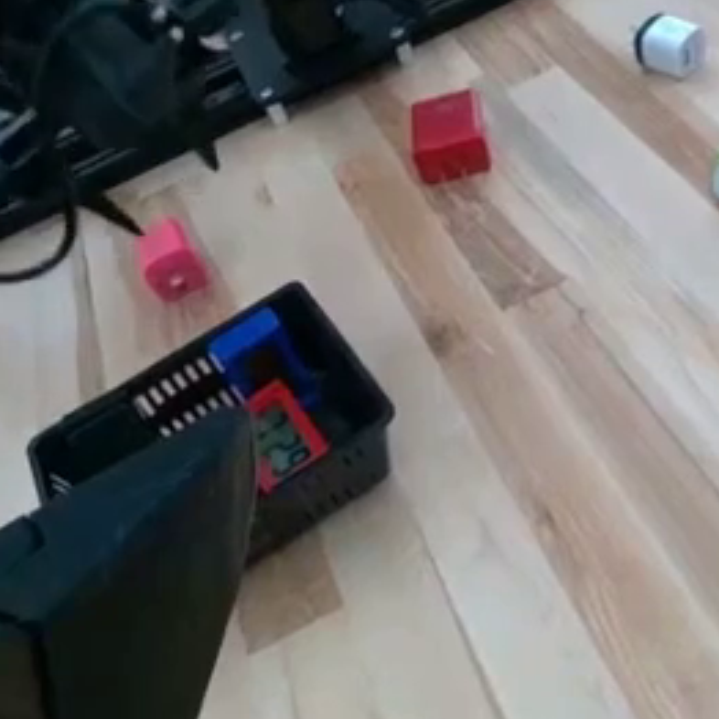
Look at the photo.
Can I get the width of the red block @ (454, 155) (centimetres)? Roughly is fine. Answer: Roughly 4cm
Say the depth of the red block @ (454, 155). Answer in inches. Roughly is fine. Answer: Roughly 22in
